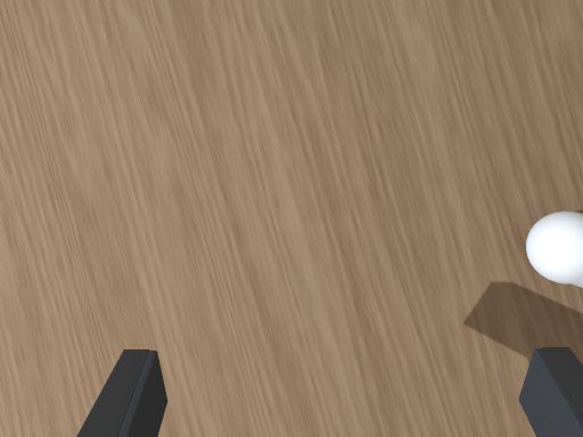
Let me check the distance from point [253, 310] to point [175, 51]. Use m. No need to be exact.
0.12
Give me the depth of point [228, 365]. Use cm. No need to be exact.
22
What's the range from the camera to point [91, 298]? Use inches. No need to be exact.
9
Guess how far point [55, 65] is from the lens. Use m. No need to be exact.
0.23
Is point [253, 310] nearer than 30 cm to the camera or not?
Yep
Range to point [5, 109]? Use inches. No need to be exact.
9
